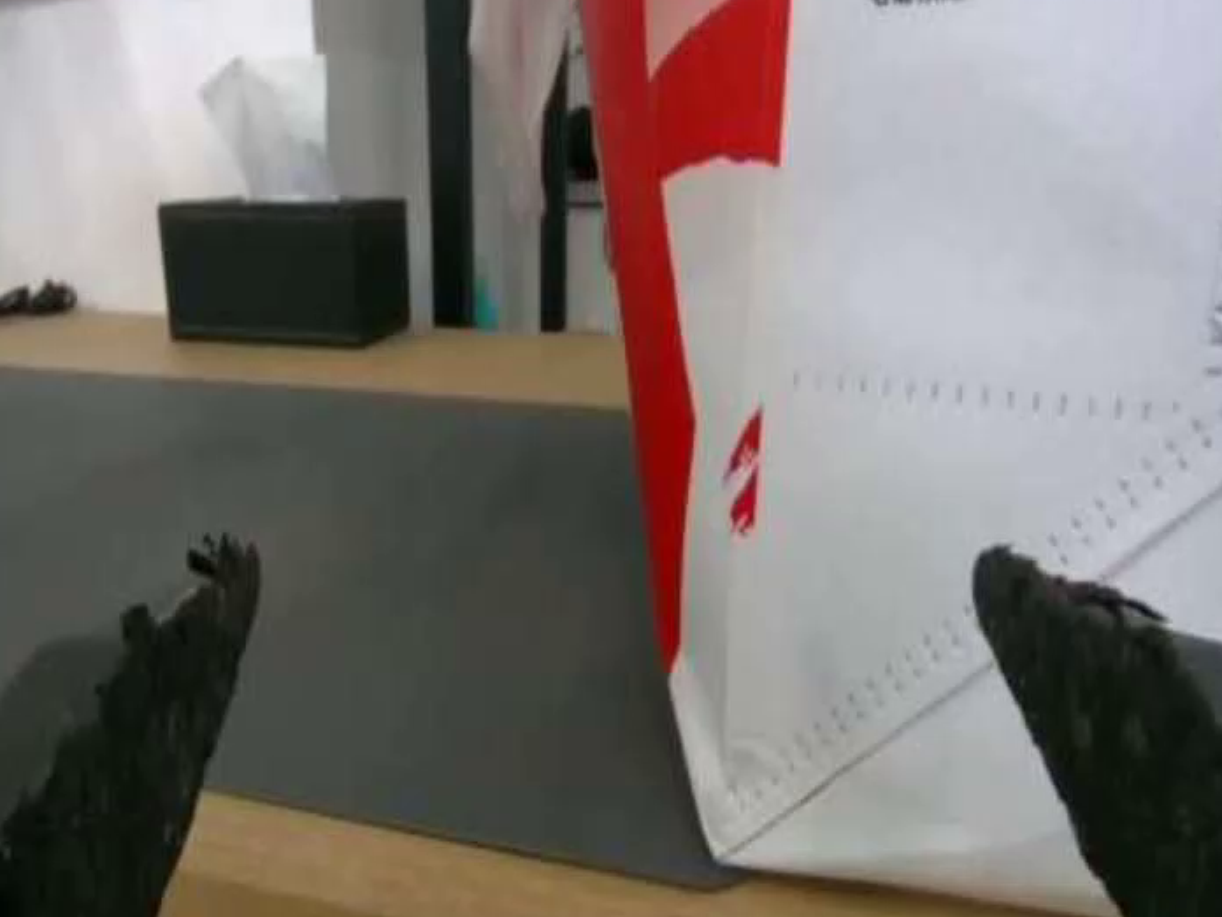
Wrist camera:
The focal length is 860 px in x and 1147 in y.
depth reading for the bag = 7.5 inches
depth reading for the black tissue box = 31.1 inches
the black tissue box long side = 9.0 inches
